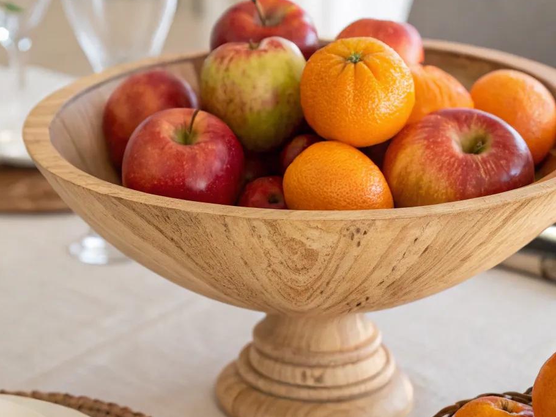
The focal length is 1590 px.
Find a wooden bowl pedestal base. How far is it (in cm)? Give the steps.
Pixel: (315, 380)
Opposite edges: (219, 378), (408, 380)
Size in pixels = sqrt((408 - 219)^2 + (380 - 378)^2) = 189 px
Real size ≈ 10.8 cm
Distance from the camera = focal length * real size / size in pixels = 1590 * 10.8 / 189 = 90.9 cm
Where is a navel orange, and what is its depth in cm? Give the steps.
Pixel: (357, 91)
Opposite edges: (301, 82), (413, 100)
Size in pixels = sqrt((413 - 301)^2 + (100 - 82)^2) = 113 px
Real size ≈ 6.3 cm
Distance from the camera = focal length * real size / size in pixels = 1590 * 6.3 / 113 = 88.6 cm
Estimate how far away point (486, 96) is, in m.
0.946
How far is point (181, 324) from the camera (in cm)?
101.1
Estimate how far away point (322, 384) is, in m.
0.903
